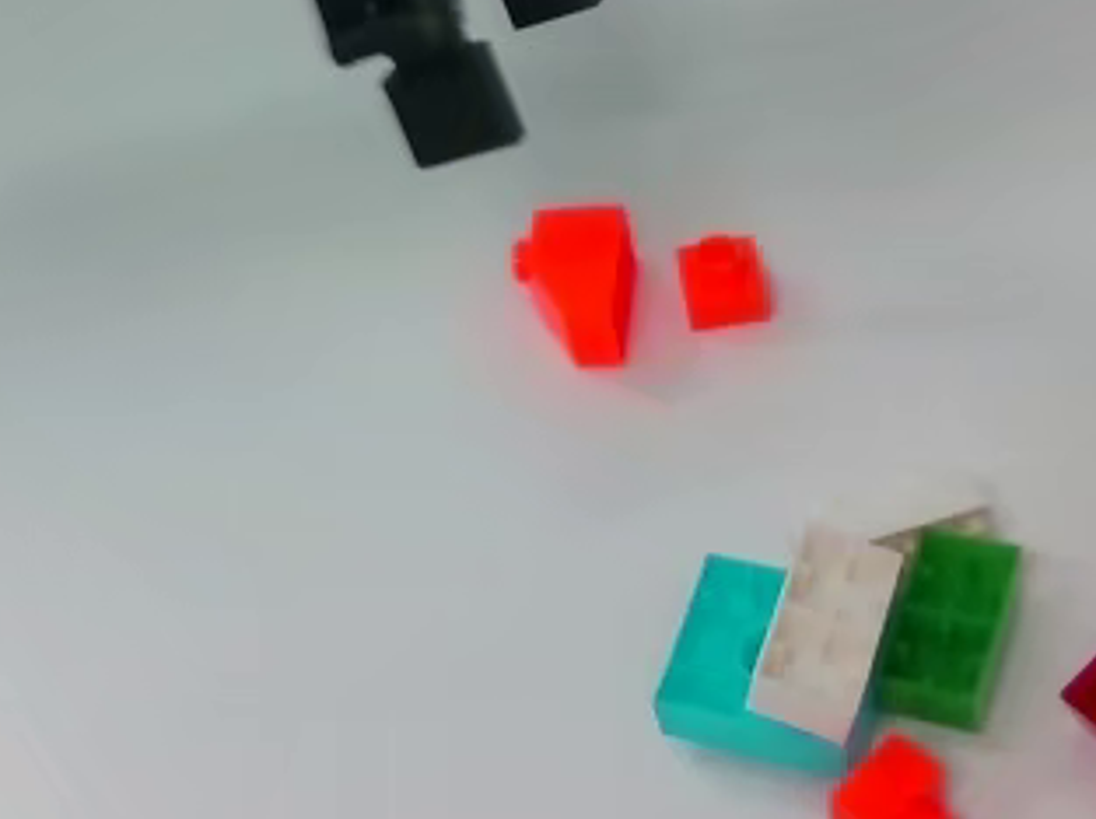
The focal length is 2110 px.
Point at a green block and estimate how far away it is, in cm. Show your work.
Location: (950, 614)
Opposite edges: (925, 719), (974, 537)
Apparent size = √((974 − 925)² + (719 − 537)²) = 188 px
Physical size ≈ 3.2 cm
Depth = focal length × physical size ÷ apparent size = 2110 × 3.2 ÷ 188 = 35.9 cm
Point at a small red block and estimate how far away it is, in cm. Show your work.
Location: (726, 281)
Opposite edges: (717, 240), (731, 322)
Apparent size = √((731 − 717)² + (322 − 240)²) = 83 px
Physical size ≈ 1.6 cm
Depth = focal length × physical size ÷ apparent size = 2110 × 1.6 ÷ 83 = 40.7 cm
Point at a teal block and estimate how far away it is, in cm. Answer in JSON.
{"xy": [702, 708], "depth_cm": 33.9}
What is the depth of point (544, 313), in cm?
42.5
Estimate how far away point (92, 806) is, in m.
0.373
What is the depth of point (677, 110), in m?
0.466
